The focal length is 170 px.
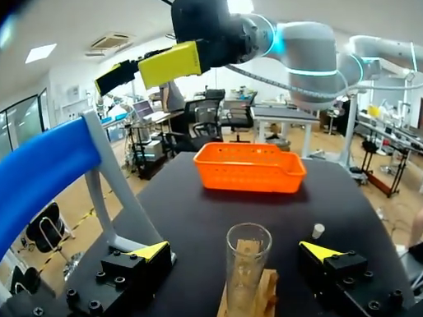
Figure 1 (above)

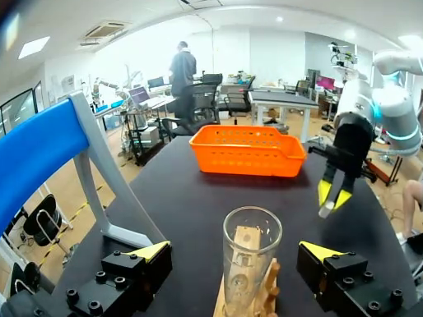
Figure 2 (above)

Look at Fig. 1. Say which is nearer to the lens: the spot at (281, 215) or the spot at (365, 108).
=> The spot at (281, 215).
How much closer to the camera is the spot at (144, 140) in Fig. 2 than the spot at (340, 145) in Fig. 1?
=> 19.7 in.
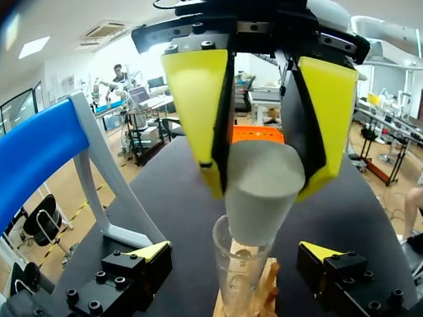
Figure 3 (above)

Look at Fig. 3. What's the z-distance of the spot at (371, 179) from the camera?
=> 58.7 in.
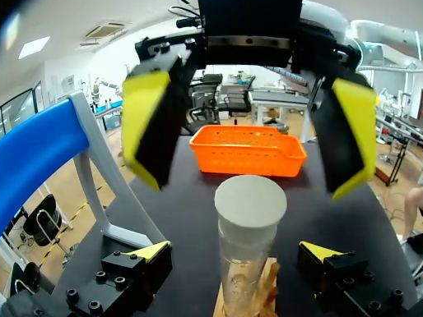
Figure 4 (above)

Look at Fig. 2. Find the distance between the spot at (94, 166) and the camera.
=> 92.7 in.
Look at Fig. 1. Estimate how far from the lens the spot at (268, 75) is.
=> 174.5 in.
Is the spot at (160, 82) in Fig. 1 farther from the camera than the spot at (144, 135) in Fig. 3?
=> No.
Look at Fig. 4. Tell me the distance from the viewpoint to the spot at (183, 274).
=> 8.9 in.
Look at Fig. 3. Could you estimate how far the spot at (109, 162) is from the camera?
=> 7.6 in.
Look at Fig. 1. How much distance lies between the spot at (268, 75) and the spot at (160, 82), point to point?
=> 204.5 in.
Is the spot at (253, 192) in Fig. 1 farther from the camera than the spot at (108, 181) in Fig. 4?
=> Yes.
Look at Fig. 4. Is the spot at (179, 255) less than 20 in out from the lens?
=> Yes.
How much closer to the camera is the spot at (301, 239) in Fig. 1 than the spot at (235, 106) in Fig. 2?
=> 83.7 in.
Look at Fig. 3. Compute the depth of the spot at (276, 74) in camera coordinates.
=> 170.5 in.
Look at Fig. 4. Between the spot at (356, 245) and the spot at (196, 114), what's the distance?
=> 71.6 in.
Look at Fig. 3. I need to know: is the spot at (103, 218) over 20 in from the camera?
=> No.
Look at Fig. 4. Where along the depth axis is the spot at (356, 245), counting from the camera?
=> 8.3 in.
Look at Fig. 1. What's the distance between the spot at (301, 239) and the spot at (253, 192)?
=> 7.5 in.
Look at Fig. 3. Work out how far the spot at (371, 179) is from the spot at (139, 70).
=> 164.4 in.
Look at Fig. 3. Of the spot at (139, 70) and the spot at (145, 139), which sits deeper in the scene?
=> The spot at (139, 70).
